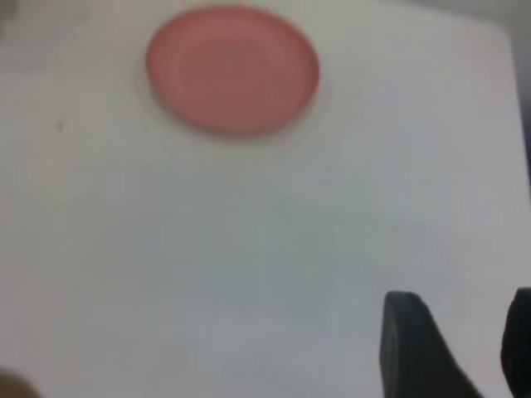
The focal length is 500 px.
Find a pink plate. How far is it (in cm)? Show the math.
Location: (233, 70)
Edges: (147, 70), (319, 70)
Size in pixels = 319 - 147 = 172 px
Physical size ≈ 20.4 cm
Depth = focal length · physical size / size in pixels = 500 · 20.4 / 172 = 59.3 cm
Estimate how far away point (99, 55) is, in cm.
60.7
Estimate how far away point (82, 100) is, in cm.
56.9
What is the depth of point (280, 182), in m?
0.537
